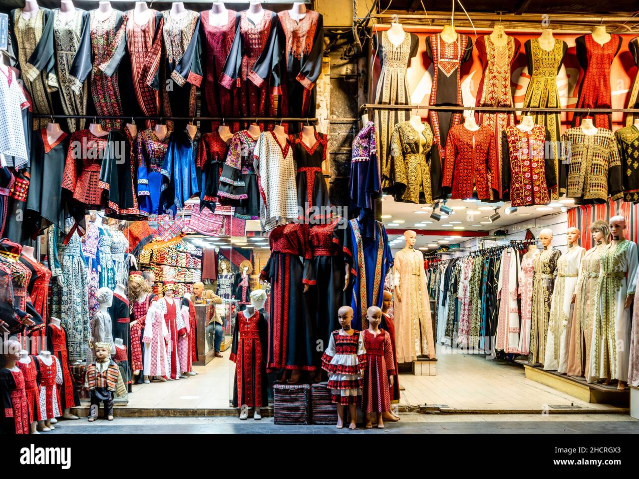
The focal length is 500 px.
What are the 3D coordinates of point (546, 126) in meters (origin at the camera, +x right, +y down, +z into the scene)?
(2.13, -1.06, 4.66)

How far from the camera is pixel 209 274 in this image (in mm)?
5272

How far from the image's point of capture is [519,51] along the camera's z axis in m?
4.84

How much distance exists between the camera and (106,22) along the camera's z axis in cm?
420

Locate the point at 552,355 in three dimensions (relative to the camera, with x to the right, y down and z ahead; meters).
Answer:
(2.85, 1.42, 6.08)

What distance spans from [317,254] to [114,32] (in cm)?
256

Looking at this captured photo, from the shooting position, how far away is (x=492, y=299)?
24.5ft

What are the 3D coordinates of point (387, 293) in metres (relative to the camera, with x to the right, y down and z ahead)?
(0.67, 0.52, 4.87)

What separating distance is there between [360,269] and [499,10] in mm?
3171

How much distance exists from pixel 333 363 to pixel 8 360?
261 cm

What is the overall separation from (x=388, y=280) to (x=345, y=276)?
1.89 meters

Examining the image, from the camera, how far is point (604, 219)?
581 centimetres

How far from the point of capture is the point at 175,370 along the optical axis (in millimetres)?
5507

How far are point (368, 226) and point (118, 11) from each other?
9.50 feet

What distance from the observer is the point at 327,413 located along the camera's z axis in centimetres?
443

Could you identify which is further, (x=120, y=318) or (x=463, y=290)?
(x=463, y=290)

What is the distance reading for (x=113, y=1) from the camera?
15.1 feet

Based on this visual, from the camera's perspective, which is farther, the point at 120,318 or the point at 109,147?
the point at 120,318

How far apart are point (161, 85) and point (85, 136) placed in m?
0.82
